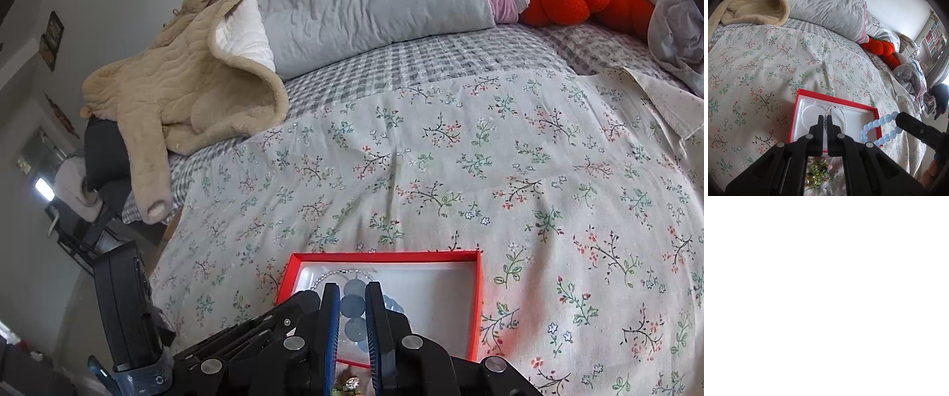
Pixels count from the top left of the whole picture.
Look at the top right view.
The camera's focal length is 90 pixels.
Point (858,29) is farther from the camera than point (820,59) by 15.7 cm.
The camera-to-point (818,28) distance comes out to 44.4 cm.
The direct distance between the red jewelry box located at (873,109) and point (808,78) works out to 17.8 cm.
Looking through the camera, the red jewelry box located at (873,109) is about 19.1 cm away.
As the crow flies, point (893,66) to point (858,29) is 46.7 cm.
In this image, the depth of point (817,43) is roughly 31.5 cm.
